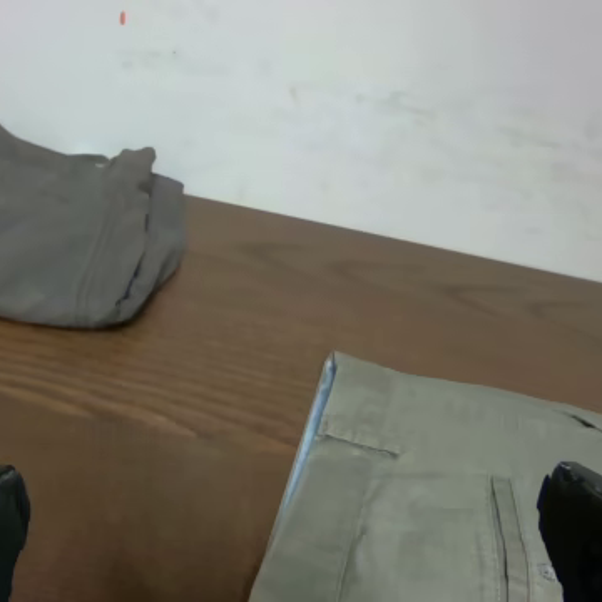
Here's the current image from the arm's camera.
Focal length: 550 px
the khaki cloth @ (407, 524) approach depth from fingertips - 13.9 cm
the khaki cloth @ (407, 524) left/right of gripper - Right
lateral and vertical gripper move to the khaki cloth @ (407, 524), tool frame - Right: 6.6 cm / down: 16.4 cm
